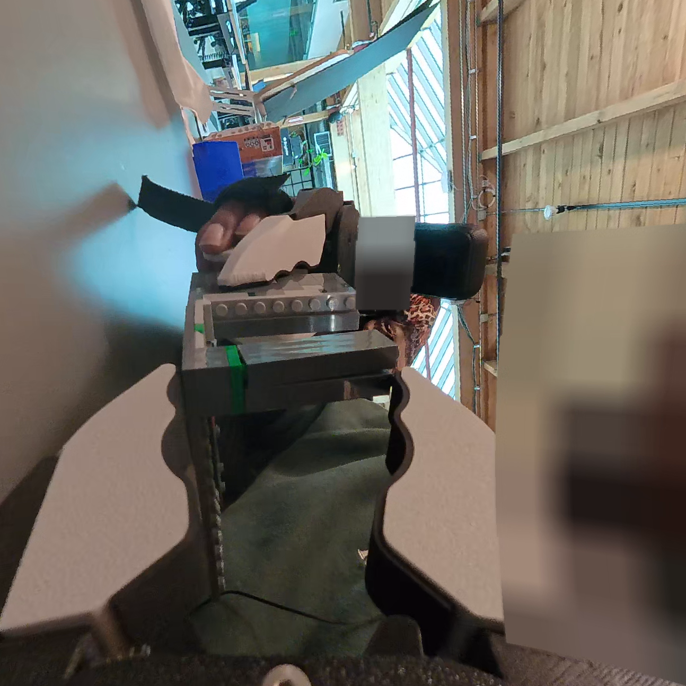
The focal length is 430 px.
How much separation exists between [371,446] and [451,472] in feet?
1.130

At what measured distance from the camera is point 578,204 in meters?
4.073

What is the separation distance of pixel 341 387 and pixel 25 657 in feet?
0.318

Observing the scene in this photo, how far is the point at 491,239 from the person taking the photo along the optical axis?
521.9cm

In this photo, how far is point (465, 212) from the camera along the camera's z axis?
5298mm

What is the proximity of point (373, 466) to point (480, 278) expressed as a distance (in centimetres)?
18.4

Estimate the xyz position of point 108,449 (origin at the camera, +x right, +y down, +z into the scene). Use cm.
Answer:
(-5.0, 2.3, 8.3)

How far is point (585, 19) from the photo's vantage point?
3872 millimetres

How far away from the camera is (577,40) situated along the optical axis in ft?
13.031

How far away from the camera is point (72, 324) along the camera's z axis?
18.7 cm

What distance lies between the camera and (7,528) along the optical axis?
0.204ft

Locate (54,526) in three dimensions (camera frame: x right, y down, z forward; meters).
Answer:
(-0.049, 0.031, 0.064)

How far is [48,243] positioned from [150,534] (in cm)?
17.3

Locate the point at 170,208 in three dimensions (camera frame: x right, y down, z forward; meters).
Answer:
(-0.122, -0.092, 0.302)

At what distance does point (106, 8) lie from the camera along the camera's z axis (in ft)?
1.174

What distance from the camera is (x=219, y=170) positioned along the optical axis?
71.6cm
